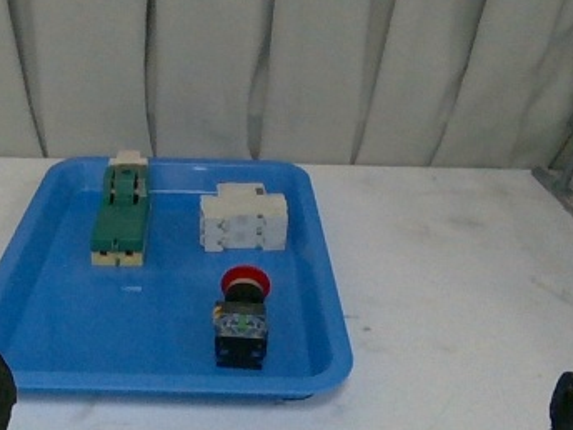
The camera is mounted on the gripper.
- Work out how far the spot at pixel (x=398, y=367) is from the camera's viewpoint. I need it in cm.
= 48.8
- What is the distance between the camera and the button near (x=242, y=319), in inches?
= 18.2
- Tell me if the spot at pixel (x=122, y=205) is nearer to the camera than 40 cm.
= no
